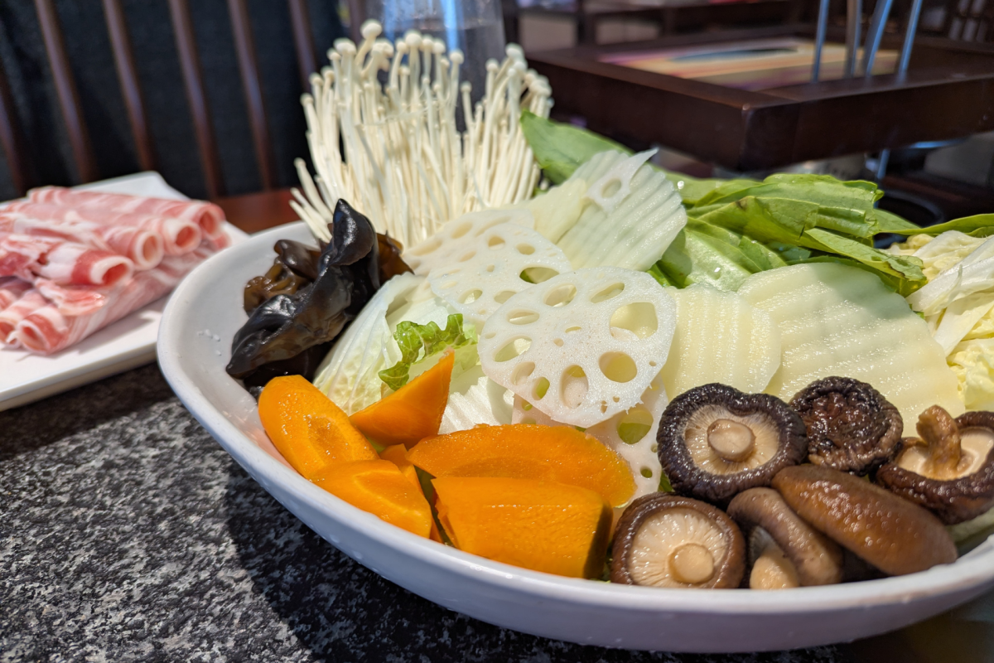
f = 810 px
3D dist the marbled pork belly slice at pixel <114, 307> to the crinkle cut white vegetable slice at pixel <851, 336> ... 31.6 cm
distance camera to point <770, 357> ... 27.0 cm
larger camera distance the leafy green vegetable at pixel <586, 144> or the shiitake mushroom at pixel <866, 519> ... The leafy green vegetable
further back: the crinkle cut white vegetable slice at pixel <851, 336> or the marbled pork belly slice at pixel <114, 307> ... The marbled pork belly slice
camera-to-sliced carrot at pixel <528, 457> distance ... 25.4 cm
point <625, 309> observed depth ... 28.1 cm
point <464, 384> range from camera ... 29.8 cm
the shiitake mushroom at pixel <866, 519>–the sliced carrot at pixel <528, 457> distance ... 9.7 cm
